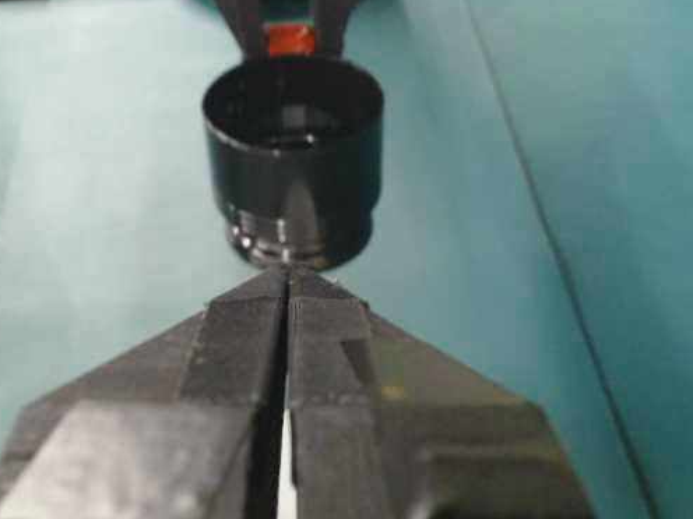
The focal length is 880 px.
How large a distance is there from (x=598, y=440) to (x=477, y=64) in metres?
0.341

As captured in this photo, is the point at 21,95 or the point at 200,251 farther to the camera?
the point at 21,95

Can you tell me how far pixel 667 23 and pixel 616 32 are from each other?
44mm

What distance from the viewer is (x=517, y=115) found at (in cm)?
61.6

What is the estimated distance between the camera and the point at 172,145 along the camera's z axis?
0.609m

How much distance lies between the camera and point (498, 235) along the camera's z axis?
52.8 centimetres

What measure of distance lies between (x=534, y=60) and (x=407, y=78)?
98 mm

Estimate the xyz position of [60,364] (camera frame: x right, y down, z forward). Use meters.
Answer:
(-0.155, 0.057, 0.470)

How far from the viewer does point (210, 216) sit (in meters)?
0.552

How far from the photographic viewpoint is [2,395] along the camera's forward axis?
0.455 metres

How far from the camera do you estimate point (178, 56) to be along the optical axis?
695mm

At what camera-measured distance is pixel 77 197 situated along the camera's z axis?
1.878 ft

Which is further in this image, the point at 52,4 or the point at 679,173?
the point at 52,4

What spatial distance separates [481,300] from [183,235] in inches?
7.34

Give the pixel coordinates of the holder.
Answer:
(294, 162)

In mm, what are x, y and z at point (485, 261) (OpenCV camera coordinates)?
(81, 1, 512)

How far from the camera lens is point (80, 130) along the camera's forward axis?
24.70 inches
